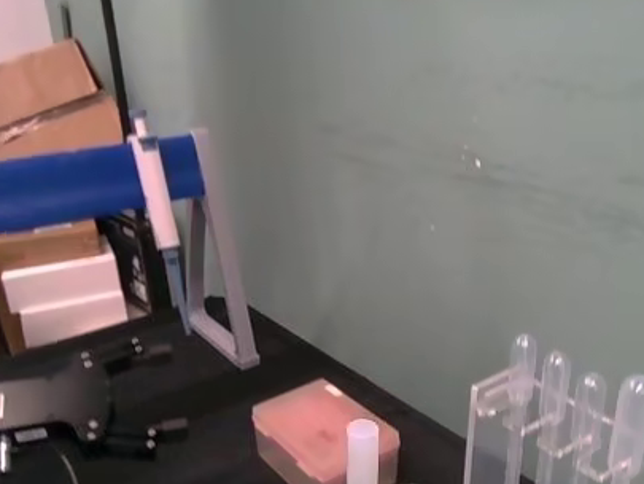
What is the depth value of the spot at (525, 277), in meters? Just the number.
0.840
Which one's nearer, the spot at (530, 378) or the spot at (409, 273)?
spot at (530, 378)
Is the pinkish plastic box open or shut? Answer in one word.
Shut
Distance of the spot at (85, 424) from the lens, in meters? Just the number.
0.447
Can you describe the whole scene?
A black work surface stands against a plain greenish-grey wall, with a pipette hanging from a blue bar on a grey stand. A pinkish lidded box, a white cylindrical object and a clear rack of transparent tubes are nearer the camera. Cardboard and white boxes are stacked at the left, behind a black device with arm-like parts.
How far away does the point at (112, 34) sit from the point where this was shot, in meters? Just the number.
1.139
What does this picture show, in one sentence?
It shows a lab-style bench with a pipette on a stand, a small lidded box and a rack of clear tubes beside a wall.
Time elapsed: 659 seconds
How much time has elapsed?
The elapsed time is 659 seconds.
